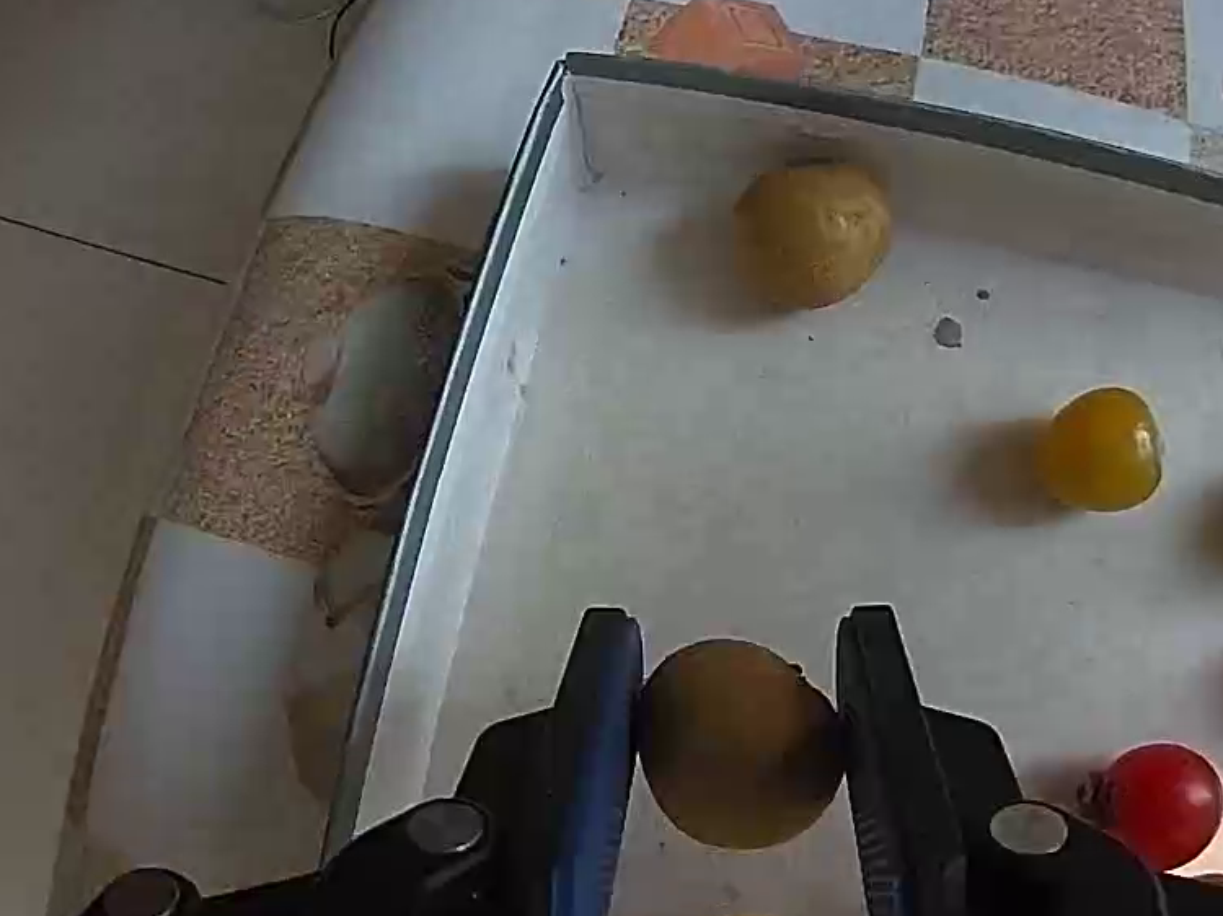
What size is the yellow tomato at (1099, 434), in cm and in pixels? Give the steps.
Actual size ≈ 2.0 cm
Endpoints: (1099, 388), (1099, 510)
Apparent size = 510 − 388 = 122 px
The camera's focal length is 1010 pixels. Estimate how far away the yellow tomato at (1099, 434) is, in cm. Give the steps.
Distance from the camera = focal length × actual size / apparent size = 1010 × 2.0 / 122 = 16.6 cm
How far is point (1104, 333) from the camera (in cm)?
18.2
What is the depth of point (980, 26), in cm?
21.0
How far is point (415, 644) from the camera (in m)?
0.144
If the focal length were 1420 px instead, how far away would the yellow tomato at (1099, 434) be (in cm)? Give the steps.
Distance from the camera = focal length × actual size / apparent size = 1420 × 2.0 / 122 = 23.3 cm
